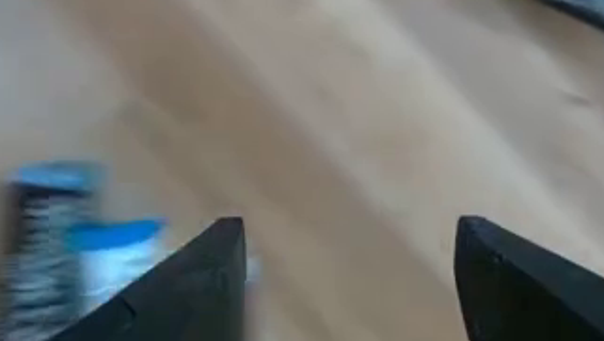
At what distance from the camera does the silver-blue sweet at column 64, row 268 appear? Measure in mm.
210 mm, roughly.
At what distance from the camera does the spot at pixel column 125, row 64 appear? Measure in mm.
225 mm, roughly.
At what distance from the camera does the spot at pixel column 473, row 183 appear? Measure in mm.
261 mm, roughly.
